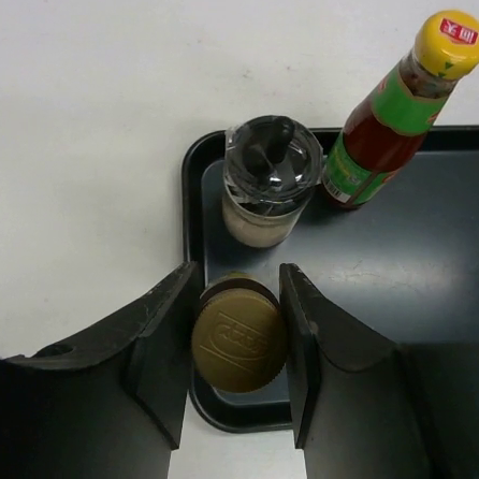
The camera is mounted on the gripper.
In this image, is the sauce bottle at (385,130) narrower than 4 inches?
Yes.
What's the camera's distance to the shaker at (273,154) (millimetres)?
248
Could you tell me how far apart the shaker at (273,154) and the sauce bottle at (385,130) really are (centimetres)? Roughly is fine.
7
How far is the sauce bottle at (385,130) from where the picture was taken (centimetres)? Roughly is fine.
26
